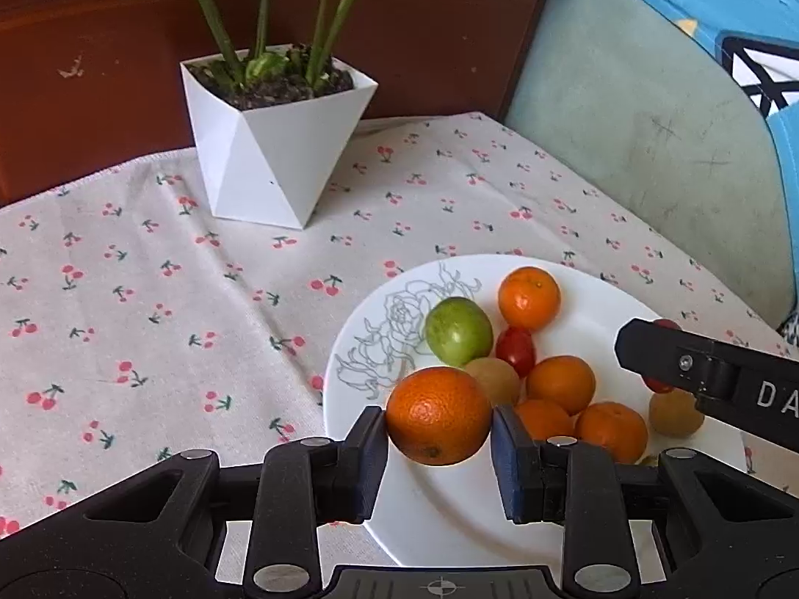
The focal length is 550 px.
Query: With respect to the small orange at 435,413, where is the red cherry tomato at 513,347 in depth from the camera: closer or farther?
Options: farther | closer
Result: farther
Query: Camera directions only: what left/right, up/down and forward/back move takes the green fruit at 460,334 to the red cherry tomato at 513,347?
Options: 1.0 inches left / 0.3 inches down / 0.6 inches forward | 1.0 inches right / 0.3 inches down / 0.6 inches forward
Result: 1.0 inches right / 0.3 inches down / 0.6 inches forward
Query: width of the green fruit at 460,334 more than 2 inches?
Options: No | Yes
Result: No
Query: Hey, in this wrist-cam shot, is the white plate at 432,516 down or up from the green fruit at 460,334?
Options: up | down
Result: down
